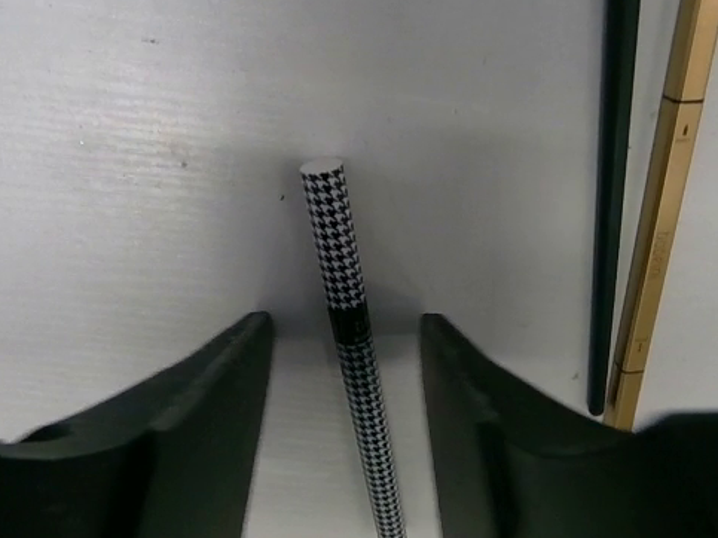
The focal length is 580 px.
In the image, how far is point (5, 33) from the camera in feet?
0.371

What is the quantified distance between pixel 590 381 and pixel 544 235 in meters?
0.049

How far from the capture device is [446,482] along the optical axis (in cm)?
10.4

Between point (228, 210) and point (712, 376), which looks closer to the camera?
point (228, 210)

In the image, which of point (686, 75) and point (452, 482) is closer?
point (452, 482)

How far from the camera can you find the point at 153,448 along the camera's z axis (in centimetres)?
7.0

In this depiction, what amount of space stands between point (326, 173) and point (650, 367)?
0.109 meters

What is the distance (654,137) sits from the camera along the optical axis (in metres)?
0.130

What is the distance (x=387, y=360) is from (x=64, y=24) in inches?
4.20

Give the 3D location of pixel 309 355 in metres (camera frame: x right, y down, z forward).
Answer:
(-0.013, 0.023, 0.154)

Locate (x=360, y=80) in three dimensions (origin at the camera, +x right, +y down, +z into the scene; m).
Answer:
(0.000, -0.039, 0.121)

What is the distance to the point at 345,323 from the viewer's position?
0.142 meters

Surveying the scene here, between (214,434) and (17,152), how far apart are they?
7.8 centimetres

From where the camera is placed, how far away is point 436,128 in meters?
0.126

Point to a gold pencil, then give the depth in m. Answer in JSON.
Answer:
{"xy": [678, 144], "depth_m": 0.128}

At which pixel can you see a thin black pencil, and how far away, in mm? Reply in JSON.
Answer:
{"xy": [619, 144], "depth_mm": 128}

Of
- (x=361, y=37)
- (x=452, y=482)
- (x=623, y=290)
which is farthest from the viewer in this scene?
(x=623, y=290)

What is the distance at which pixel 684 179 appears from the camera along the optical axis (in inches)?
5.22

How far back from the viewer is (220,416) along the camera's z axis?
0.326 ft

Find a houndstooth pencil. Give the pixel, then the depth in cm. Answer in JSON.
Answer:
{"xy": [354, 352], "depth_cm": 14.7}
